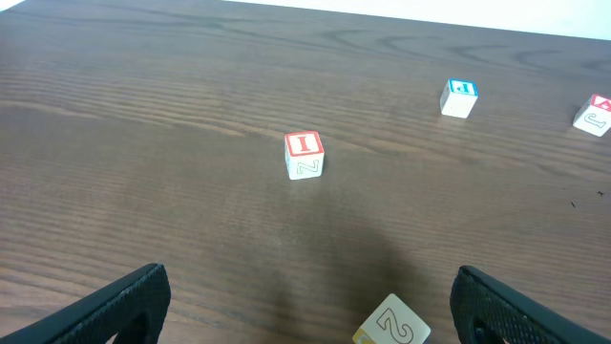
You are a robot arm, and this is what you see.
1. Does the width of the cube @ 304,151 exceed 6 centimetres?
no
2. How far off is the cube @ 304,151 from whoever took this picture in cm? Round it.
27 centimetres
